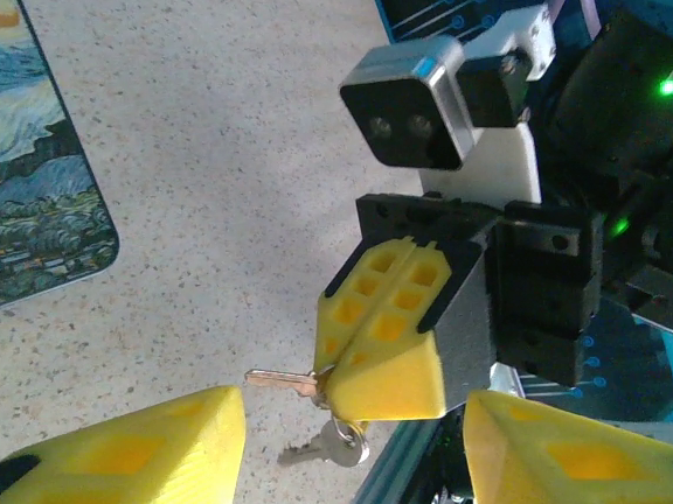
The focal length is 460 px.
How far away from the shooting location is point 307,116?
1.486 ft

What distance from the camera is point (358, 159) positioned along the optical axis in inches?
20.16

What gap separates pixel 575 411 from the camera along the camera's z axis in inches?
28.77

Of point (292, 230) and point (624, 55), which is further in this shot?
point (292, 230)

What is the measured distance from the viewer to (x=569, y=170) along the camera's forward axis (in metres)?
0.213

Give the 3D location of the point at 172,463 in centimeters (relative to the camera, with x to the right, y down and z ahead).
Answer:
(-2.2, 2.9, 6.3)

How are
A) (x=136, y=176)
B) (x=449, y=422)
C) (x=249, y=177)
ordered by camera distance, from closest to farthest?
(x=136, y=176) → (x=249, y=177) → (x=449, y=422)

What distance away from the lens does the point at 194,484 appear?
0.068 meters

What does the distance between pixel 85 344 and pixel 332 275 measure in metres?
0.227

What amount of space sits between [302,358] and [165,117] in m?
0.210

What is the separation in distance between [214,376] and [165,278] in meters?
0.073

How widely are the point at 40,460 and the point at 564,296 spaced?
158 millimetres

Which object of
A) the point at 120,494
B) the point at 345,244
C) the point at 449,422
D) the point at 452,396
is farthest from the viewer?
the point at 449,422

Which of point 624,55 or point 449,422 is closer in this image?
point 624,55

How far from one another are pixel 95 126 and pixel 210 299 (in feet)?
0.426

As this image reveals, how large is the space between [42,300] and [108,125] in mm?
114

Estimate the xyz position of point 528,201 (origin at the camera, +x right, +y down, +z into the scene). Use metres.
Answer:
(0.075, -0.020, 0.175)

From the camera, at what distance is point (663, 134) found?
185mm

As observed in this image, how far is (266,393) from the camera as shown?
1.103 ft

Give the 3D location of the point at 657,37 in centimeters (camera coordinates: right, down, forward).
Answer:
(12.3, -8.2, 16.8)

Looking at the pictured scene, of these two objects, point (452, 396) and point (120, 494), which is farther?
point (452, 396)

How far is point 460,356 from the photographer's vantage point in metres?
0.153

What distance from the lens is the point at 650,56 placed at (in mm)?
171
